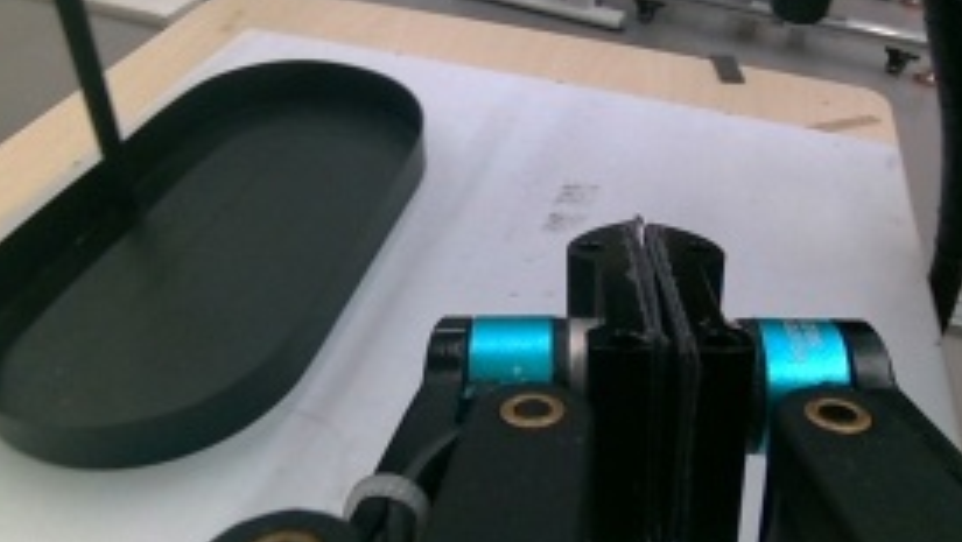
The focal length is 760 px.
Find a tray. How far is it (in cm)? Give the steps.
Pixel: (148, 309)
Endpoints: (1, 433), (415, 98)
Size in the image = sqrt((415 - 1)^2 + (433 - 98)^2) = 533 px
True size: about 28.3 cm
Distance = focal length * true size / size in the image = 760 * 28.3 / 533 = 40.4 cm
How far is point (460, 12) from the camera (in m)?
2.036
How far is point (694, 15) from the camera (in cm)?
217.9
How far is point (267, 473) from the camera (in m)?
0.311
